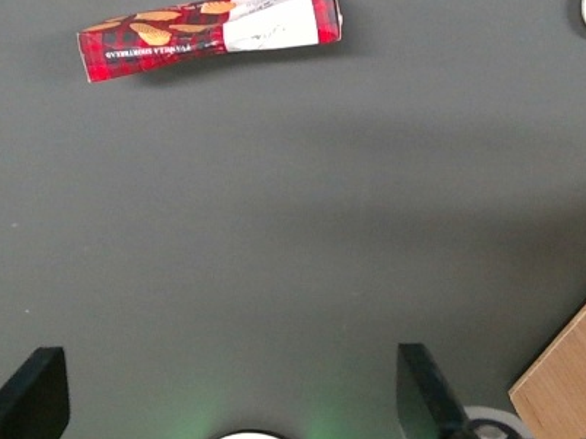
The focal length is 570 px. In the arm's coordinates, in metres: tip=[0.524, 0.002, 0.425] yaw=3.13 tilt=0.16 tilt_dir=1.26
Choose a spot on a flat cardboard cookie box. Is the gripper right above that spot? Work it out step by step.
Flat cardboard cookie box: pixel (210, 31)
Going straight down, the gripper lands at: (275, 88)
Error right in the image ≈ -0.048 m
Error up in the image ≈ 0.064 m
Image right, in the arm's axes = (cos(yaw), sin(yaw)) = (cos(3.13), sin(3.13)) = (-1.000, 0.012)
Image up, in the arm's axes = (-sin(yaw), cos(yaw)) = (-0.012, -1.000)
Move = error right · image right + error up · image up = -0.048 · (-1.000, 0.012) + 0.064 · (-0.012, -1.000) = (0.047, -0.065) m
Goal = tip + move = (0.524, 0.002) + (0.047, -0.065) = (0.571, -0.063) m
Length of the move = √(0.047² + (-0.065)²) = 0.080 m
Lined up (within 0.02 m)? 0.080 ≥ 0.02, so no
